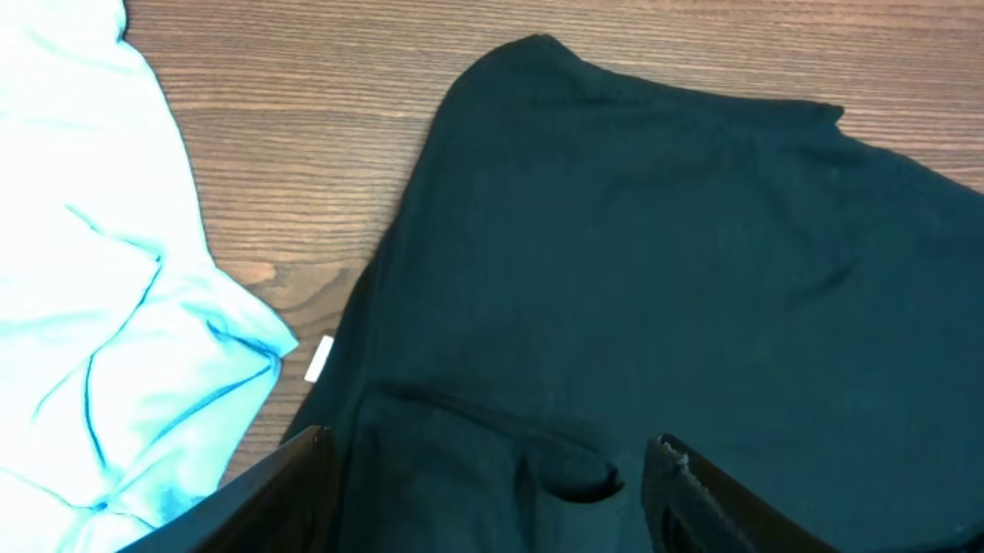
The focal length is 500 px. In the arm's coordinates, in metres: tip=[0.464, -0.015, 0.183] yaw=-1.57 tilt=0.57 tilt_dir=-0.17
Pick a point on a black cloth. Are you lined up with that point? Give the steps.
Black cloth: at (668, 263)
Spot straight below the gripper: (453, 373)
Offset right in the image: about 0.127 m
Offset up in the image: about 0.065 m
Image right, in the arm's axes = (cos(yaw), sin(yaw)) = (cos(-1.57), sin(-1.57)) = (0.001, -1.000)
Image up, in the arm's axes = (-sin(yaw), cos(yaw)) = (1.000, 0.001)
Move = offset right * image right + offset up * image up = 0.127 * (0.001, -1.000) + 0.065 * (1.000, 0.001) = (0.065, -0.127) m
Target = tip + move = (0.464, -0.015) + (0.065, -0.127) = (0.529, -0.142) m
Length of the move = sqrt(0.065^2 + (-0.127)^2) = 0.143 m
Lined up (within 0.02 m)? 0.143 >= 0.02, so no
